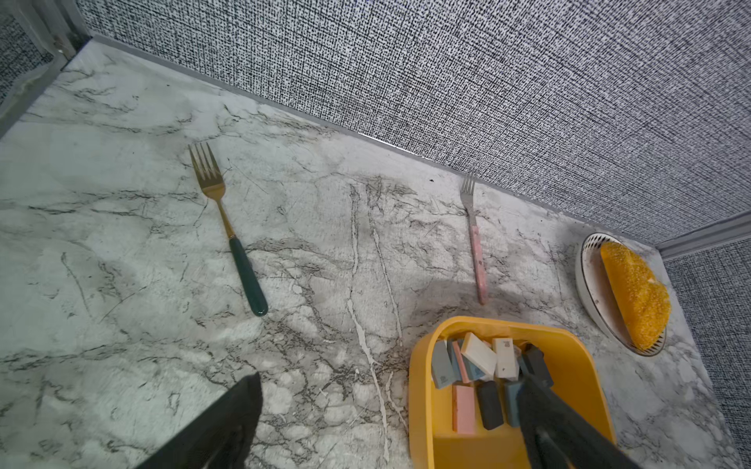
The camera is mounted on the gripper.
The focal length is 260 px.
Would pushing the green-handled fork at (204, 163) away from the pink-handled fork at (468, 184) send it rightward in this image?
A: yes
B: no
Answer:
B
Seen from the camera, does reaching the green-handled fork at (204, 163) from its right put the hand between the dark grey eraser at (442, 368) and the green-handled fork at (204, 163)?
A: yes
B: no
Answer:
A
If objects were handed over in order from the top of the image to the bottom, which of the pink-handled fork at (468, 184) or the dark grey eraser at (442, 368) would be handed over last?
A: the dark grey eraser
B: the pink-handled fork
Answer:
A
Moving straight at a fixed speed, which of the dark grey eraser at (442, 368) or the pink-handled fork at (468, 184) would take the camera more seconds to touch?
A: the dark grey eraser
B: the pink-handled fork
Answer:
B
